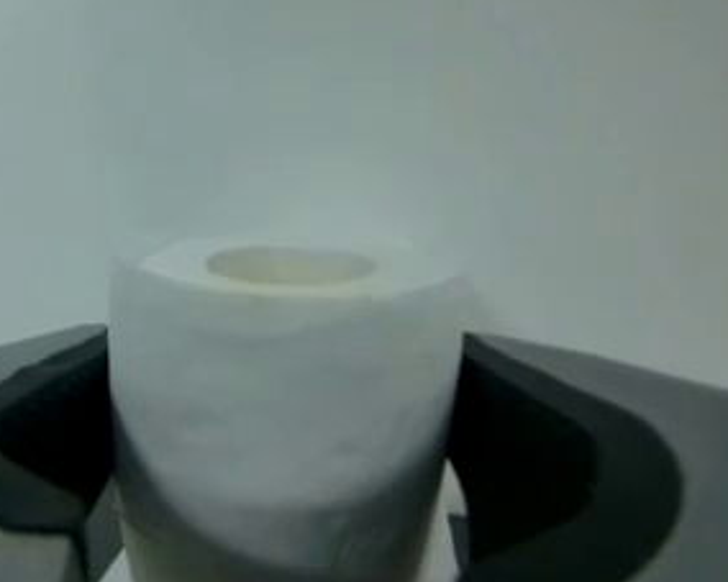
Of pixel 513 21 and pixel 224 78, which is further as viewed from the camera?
pixel 224 78

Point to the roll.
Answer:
(275,383)

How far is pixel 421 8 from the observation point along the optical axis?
11.0 centimetres

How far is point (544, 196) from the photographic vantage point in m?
0.12

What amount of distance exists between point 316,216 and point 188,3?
11.7cm

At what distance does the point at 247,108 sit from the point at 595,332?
0.481 feet

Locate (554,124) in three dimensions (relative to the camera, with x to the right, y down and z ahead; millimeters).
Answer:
(62, -47, 112)

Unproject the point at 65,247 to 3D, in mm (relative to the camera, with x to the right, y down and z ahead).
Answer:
(-166, -13, 181)

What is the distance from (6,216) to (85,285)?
4.10 inches

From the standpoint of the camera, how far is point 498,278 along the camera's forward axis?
129 mm

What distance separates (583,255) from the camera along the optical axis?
0.12 meters

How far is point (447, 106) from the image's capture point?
0.387 feet

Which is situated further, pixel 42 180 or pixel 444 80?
pixel 42 180

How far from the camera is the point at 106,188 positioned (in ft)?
0.54

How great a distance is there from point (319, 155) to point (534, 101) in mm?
75

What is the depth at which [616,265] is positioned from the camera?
0.12 metres

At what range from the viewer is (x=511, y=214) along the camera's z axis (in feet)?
0.40
